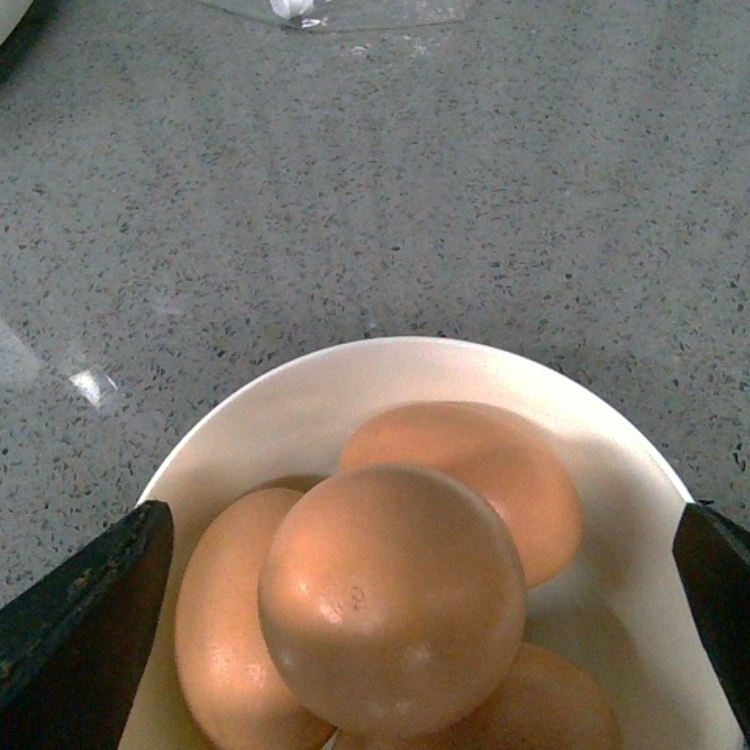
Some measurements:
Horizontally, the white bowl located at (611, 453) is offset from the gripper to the right.
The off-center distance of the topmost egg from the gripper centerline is 0.004m left.
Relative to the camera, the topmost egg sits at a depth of 0.082m.
